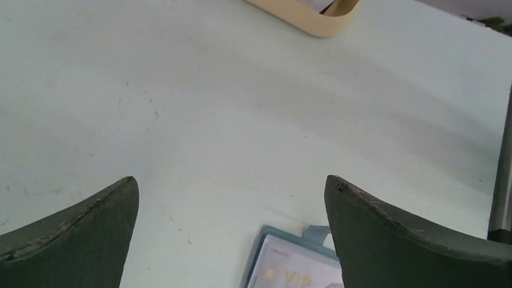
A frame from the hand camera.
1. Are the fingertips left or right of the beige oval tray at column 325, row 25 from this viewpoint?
Left
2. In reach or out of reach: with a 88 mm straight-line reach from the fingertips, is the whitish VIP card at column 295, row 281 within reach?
No
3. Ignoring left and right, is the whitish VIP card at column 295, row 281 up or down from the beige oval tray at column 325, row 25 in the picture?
Down
